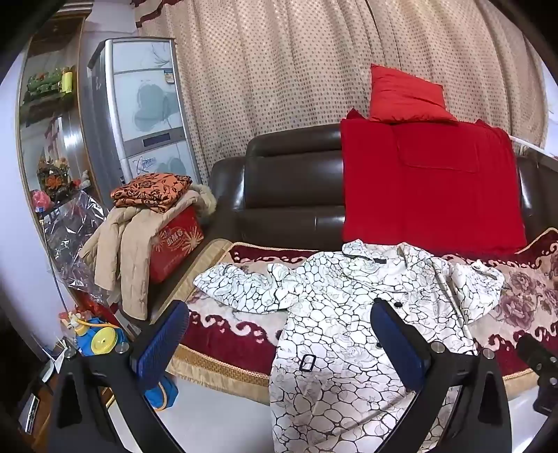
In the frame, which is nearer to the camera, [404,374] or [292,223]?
[404,374]

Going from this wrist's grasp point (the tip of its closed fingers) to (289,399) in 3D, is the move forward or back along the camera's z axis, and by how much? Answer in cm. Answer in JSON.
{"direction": "forward", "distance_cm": 18.7}

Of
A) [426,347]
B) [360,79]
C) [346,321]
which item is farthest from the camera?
[360,79]

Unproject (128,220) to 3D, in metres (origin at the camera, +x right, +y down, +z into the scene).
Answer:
(-0.494, -0.064, 0.582)

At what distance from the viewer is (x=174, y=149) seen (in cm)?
103.8

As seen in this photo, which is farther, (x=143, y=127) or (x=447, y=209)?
(x=143, y=127)

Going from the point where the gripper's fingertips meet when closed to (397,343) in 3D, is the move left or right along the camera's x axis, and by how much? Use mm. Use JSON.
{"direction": "right", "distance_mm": 53}

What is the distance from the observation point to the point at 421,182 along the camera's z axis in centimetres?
65.7

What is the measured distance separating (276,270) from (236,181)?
641 millimetres

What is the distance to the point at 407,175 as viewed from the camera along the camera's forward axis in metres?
0.685

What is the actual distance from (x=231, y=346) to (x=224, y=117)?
1138mm

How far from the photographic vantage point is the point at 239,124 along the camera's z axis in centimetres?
105.7

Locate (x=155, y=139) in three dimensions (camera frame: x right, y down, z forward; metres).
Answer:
(-0.654, -0.530, 0.913)

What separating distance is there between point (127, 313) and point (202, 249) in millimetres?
388

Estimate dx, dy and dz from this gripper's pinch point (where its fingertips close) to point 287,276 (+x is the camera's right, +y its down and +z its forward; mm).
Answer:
(25, 62, 424)

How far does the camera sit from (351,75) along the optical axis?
76.4cm

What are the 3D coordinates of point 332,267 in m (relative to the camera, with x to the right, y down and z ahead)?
(0.154, 0.080, 0.587)

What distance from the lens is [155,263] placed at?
0.616m

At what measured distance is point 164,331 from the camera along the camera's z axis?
8.0 cm

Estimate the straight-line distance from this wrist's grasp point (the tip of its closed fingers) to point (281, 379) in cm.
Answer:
32.8

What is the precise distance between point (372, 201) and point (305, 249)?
1.022 ft

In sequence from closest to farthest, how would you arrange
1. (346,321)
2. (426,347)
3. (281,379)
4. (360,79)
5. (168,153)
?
1. (426,347)
2. (281,379)
3. (346,321)
4. (360,79)
5. (168,153)

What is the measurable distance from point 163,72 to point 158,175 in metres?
0.747

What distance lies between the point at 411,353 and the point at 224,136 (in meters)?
1.286

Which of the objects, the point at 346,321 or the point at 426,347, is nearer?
the point at 426,347

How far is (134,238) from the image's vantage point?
1.730 feet

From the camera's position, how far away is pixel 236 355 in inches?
17.37
